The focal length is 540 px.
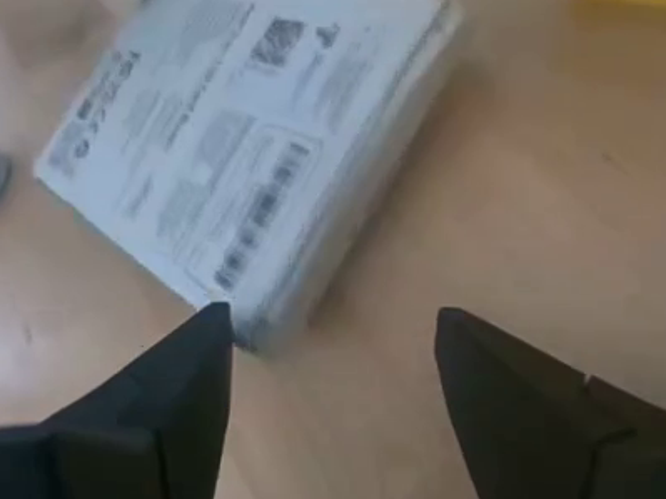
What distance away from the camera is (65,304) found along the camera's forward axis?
16.9 centimetres

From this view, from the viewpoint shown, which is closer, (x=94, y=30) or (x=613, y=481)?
(x=613, y=481)

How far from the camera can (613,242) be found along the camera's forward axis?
105 mm

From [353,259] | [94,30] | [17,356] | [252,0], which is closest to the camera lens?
[353,259]

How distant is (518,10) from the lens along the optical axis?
129mm

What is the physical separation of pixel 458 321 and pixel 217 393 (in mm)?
44

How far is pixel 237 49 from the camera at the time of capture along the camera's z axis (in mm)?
146

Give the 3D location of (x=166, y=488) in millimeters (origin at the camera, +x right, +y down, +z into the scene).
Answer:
(-19, 28, 61)

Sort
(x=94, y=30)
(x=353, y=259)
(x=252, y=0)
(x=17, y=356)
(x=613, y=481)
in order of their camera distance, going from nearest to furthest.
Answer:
(x=613, y=481), (x=353, y=259), (x=252, y=0), (x=17, y=356), (x=94, y=30)

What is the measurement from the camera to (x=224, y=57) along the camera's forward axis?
0.15 metres

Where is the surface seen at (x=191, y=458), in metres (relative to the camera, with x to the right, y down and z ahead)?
(-0.019, 0.028, 0.073)

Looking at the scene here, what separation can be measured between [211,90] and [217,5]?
30mm

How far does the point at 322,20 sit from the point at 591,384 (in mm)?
100

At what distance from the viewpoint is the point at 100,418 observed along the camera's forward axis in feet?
0.20

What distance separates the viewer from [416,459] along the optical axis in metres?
0.11

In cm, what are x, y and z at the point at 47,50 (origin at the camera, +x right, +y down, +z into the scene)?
(-12.1, -8.4, 22.3)

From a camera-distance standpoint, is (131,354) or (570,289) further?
(131,354)

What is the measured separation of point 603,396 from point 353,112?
76 millimetres

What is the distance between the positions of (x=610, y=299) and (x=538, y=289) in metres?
0.01

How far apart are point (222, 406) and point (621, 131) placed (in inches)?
3.66

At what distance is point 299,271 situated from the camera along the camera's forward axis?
4.63 inches

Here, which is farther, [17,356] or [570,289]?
[17,356]

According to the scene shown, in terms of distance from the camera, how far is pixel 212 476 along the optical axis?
0.09 meters
